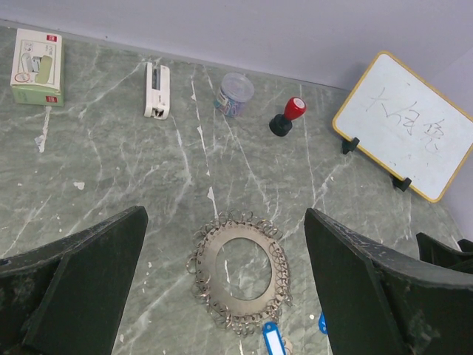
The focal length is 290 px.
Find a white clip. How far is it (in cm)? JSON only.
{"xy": [157, 103], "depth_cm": 44.8}
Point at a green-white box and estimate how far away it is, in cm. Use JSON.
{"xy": [37, 83], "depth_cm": 37.0}
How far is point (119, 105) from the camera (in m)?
0.450
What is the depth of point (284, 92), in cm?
64.5
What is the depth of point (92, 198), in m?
0.366
